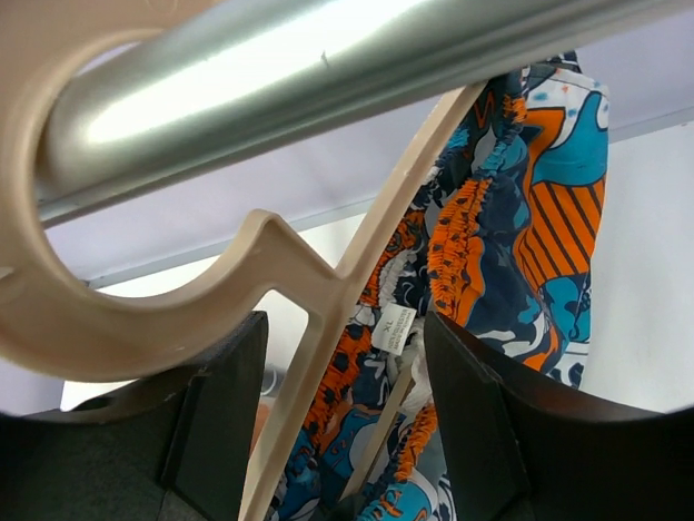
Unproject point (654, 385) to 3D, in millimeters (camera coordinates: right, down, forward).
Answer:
(303, 123, 421)

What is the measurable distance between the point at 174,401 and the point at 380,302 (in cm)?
12.7

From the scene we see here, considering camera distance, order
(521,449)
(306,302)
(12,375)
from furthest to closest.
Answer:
(12,375)
(306,302)
(521,449)

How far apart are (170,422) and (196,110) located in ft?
0.170

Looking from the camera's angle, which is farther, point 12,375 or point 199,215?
point 12,375

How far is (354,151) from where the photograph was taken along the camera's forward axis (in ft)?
1.762

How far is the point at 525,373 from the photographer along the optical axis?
0.091 meters

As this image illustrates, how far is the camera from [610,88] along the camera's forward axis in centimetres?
46.8

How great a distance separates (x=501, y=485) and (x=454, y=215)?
5.54 inches

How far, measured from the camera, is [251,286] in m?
0.116

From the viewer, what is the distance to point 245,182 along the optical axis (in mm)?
576

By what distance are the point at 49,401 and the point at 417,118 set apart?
78.3 cm

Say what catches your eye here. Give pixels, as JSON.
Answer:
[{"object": "patterned shorts", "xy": [523, 241]}]

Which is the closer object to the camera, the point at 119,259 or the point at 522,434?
the point at 522,434

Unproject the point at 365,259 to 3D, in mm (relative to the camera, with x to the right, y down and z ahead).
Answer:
(7, 0, 164)

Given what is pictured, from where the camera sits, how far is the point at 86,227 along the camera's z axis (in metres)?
0.655

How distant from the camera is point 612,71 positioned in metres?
0.446

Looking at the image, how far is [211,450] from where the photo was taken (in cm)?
8.8
